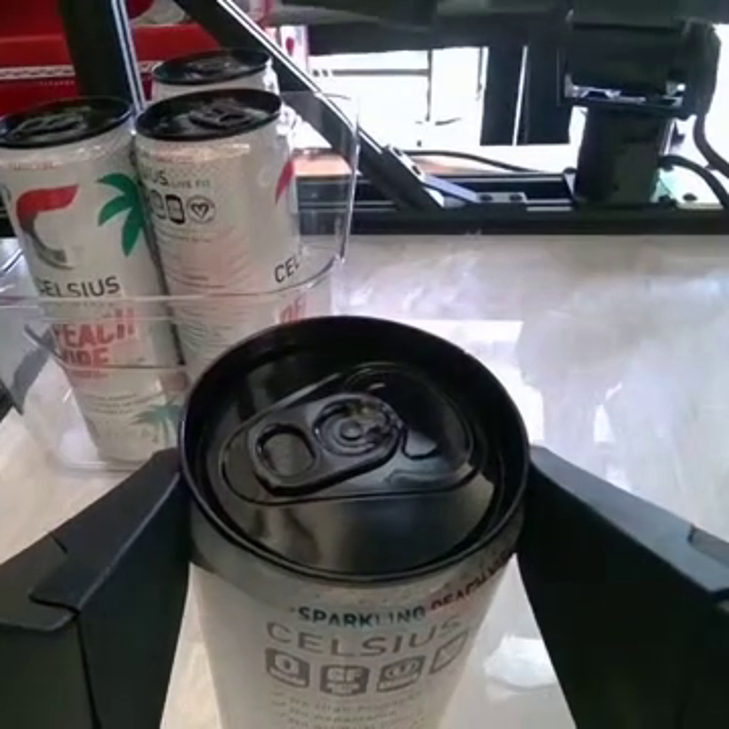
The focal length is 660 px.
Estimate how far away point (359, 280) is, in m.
0.448
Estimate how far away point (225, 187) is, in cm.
22.1
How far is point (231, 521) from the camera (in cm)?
9.4
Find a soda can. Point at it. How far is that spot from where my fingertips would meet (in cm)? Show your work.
Where the fingertips would meet: pixel (356, 476), depth ≈ 10.9 cm
Soda can: pixel (215, 165), depth ≈ 21.6 cm
Ahead = object depth - fingertip depth = 21.6 - 10.9 = 10.7 cm
Right of the fingertips ≈ -3.6 cm
Down from the fingertips ≈ -8.5 cm
Straight-line distance = √(ahead² + right² + down²) = √(10.7² + (-3.6)² + (-8.5)²) = 14.1 cm
